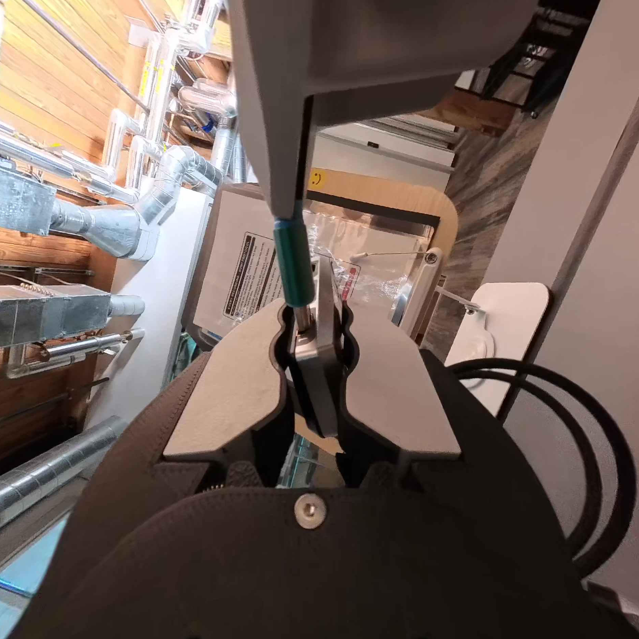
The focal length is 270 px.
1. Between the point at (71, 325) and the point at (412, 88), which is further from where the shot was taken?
point at (71, 325)
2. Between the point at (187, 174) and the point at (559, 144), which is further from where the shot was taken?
point at (187, 174)
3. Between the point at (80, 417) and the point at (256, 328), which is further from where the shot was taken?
point at (80, 417)
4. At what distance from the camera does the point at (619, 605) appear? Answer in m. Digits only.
0.156
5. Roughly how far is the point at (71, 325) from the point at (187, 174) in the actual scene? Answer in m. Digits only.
1.745
